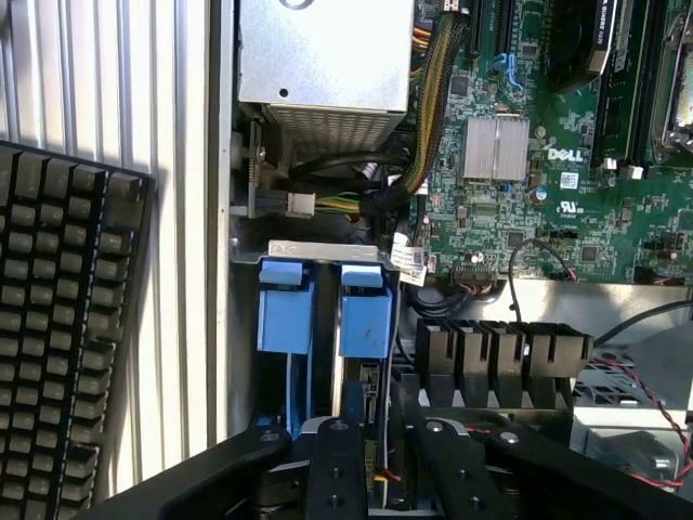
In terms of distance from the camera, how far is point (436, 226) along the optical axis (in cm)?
31.3

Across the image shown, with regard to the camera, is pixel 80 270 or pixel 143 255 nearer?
pixel 80 270

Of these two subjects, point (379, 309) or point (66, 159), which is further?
point (66, 159)

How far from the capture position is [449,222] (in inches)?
12.34

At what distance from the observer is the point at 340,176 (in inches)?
12.26

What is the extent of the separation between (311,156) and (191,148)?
0.112 metres

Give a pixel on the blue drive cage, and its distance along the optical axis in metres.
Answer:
[366, 324], 0.180 metres

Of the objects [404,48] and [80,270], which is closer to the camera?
[404,48]

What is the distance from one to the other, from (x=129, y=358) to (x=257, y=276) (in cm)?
21.9

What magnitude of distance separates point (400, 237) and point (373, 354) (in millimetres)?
96

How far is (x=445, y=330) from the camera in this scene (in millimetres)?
251

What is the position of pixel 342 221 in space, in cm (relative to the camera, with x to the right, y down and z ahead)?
(-0.2, -2.6, 26.1)

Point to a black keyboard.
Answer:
(64, 346)

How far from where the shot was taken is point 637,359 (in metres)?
0.293

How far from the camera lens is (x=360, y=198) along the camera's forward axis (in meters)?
0.243

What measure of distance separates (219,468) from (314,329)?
128mm

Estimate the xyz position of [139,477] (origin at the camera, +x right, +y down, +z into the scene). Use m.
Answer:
(-0.178, 0.183, 0.364)

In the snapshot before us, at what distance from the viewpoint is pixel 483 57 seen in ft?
0.975

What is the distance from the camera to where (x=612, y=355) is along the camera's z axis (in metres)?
0.337
